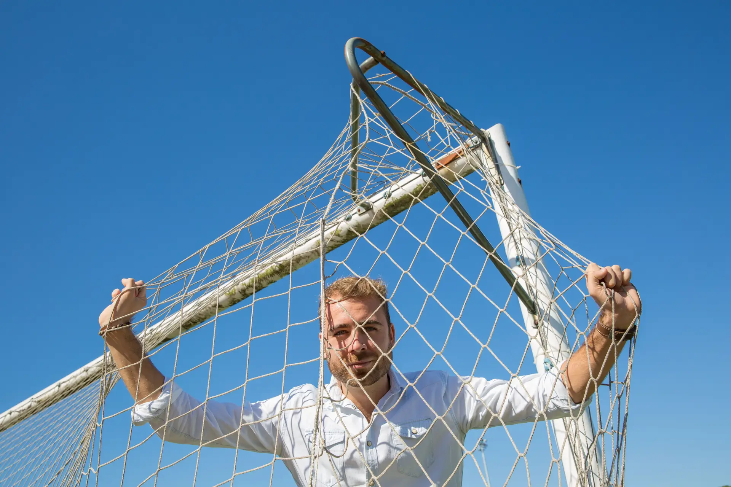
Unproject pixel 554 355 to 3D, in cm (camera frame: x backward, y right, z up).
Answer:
(-297, 103, -61)

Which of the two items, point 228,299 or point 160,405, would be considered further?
point 228,299

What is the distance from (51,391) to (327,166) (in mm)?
3079

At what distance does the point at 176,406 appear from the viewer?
216 centimetres

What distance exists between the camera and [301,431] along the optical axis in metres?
2.24

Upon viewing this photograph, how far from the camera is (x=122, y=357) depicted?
223 cm

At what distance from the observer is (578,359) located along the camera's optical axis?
192 centimetres

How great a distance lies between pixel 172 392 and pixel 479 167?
6.77 ft

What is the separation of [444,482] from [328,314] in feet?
2.61

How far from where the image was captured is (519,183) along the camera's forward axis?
11.4 ft

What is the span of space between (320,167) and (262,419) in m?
1.69

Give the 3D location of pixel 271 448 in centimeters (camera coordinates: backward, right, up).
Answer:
(-231, -40, -87)

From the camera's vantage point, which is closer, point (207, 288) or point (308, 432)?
point (308, 432)

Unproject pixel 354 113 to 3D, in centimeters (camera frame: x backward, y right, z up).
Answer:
(-313, -6, 75)

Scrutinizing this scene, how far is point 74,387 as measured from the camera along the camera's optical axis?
4.31 m

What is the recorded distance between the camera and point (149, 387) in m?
2.15

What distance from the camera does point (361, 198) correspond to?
3.22 m

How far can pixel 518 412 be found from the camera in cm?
212

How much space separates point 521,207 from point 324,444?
83.2 inches

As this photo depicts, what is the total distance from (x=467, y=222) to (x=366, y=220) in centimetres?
58

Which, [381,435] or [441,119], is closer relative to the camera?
[381,435]
